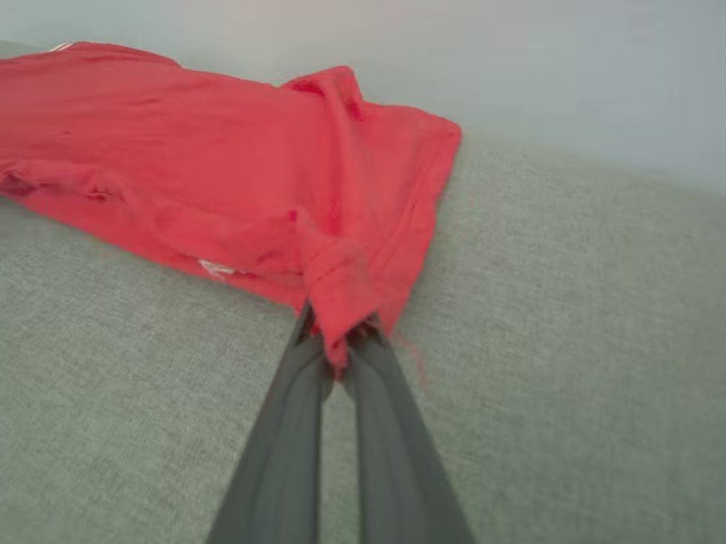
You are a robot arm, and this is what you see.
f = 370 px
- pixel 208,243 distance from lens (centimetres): 16.2
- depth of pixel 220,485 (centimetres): 13.0
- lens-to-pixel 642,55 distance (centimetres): 33.8
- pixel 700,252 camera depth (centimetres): 21.5
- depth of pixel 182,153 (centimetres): 20.5
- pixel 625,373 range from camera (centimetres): 16.7
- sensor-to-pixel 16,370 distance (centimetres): 14.5
